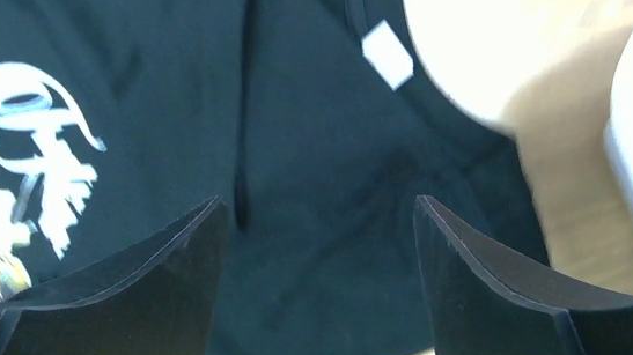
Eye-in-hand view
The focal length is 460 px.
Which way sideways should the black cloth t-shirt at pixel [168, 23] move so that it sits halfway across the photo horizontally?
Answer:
Right.
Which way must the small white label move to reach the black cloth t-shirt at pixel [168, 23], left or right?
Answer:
Left.
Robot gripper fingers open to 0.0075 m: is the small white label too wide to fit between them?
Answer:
Yes.
